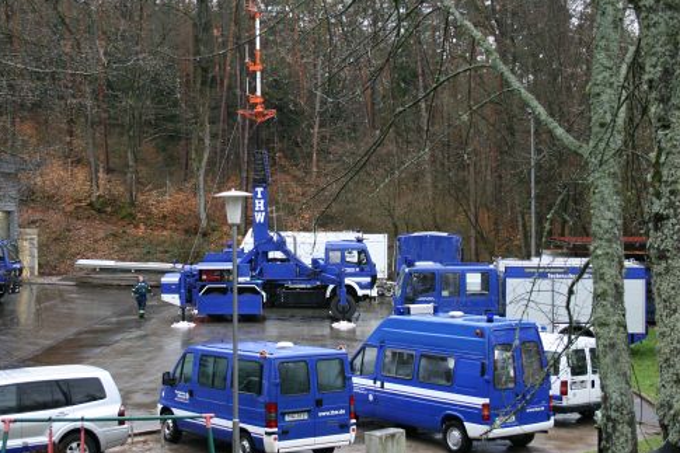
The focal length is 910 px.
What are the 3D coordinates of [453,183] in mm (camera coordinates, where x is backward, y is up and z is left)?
(-41257, 1969, -5134)

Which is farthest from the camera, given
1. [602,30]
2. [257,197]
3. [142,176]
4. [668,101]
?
[142,176]

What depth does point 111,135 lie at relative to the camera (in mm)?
62912

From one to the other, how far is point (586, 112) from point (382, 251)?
31387 millimetres

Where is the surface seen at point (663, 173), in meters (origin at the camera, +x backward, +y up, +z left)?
(-6.17, 0.36, -2.17)

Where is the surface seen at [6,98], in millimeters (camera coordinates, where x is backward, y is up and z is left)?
(-10224, 1464, 3828)

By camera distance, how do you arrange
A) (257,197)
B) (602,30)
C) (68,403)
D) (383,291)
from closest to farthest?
(602,30), (68,403), (257,197), (383,291)

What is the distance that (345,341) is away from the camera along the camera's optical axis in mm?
27413

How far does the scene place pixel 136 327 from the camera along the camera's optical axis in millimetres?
29967

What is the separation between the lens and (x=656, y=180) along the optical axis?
625 cm

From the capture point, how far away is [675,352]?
6097 millimetres

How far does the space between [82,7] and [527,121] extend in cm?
2328

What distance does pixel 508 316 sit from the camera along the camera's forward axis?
27168 millimetres

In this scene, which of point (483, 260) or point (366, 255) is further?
point (483, 260)

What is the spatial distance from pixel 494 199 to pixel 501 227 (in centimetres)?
258

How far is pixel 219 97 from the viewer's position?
57982 millimetres

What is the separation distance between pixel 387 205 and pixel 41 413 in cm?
3085

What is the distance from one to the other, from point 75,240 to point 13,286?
48.0 ft

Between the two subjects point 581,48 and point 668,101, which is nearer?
point 668,101

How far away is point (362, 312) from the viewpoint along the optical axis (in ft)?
116

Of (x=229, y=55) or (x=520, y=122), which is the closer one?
(x=520, y=122)

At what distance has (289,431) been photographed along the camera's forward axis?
1381 cm

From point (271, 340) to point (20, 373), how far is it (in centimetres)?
1429
